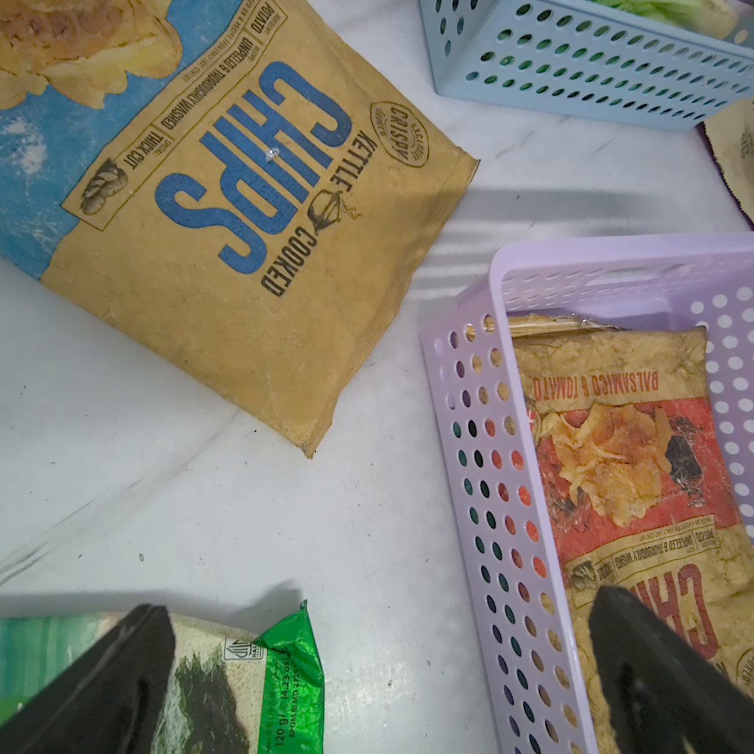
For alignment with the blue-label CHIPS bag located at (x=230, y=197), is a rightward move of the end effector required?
no
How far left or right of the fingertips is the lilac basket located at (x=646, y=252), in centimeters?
14.7cm right
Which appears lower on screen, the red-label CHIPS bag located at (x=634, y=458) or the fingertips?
the fingertips
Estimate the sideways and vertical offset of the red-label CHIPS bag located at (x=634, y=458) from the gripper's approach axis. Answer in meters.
0.178m right and 0.077m down
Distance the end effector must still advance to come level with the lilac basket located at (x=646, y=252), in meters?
approximately 0.157m
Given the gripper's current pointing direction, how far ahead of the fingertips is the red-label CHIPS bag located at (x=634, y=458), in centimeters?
approximately 15.8cm
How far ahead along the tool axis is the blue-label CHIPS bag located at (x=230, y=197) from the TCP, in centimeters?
approximately 15.5cm
